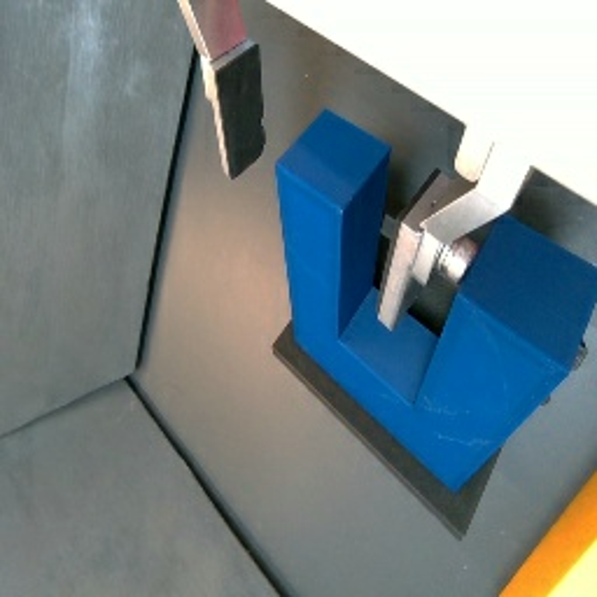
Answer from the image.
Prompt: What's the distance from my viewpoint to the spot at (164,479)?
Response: about 12.6 in

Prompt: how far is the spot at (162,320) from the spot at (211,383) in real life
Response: about 2.7 in

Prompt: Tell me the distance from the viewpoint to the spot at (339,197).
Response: about 4.8 in

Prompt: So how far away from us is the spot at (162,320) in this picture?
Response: about 13.0 in

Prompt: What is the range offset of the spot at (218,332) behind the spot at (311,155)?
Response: about 6.3 in

